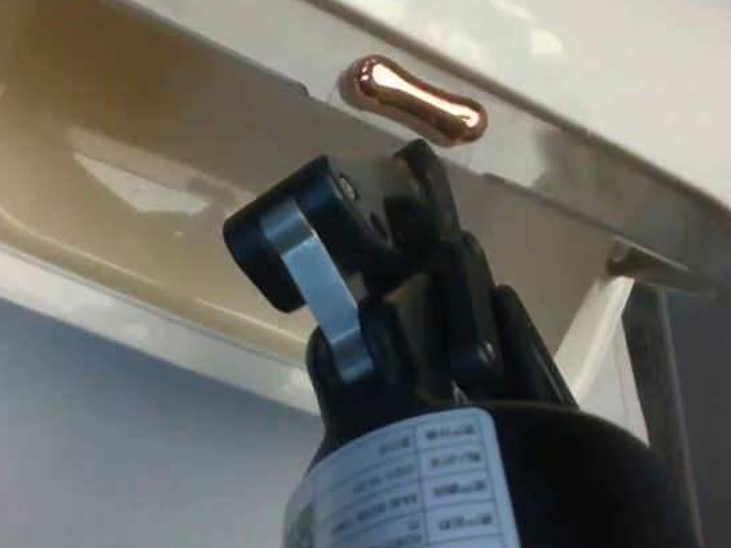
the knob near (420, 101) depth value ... 25 centimetres.
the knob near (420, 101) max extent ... 5 centimetres.
